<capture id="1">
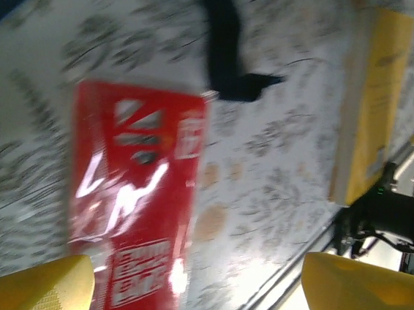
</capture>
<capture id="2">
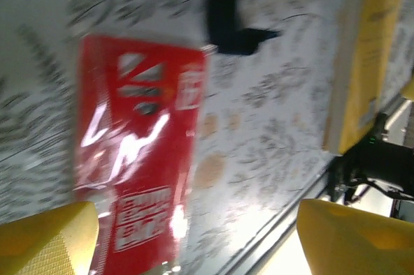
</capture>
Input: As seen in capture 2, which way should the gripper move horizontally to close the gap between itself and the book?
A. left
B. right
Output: B.
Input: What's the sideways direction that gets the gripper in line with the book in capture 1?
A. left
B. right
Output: B.
